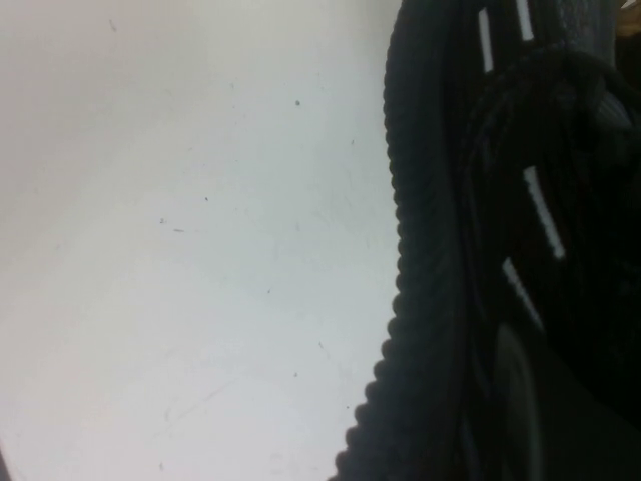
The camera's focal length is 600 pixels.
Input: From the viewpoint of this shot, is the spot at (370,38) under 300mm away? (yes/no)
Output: No
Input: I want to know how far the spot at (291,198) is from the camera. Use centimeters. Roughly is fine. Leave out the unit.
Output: 41
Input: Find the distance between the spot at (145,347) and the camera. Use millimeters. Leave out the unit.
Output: 364
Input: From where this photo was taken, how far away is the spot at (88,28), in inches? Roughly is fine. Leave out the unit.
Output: 16
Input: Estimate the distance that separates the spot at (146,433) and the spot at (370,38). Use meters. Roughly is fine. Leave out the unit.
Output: 0.32
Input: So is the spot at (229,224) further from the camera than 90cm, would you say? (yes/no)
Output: No
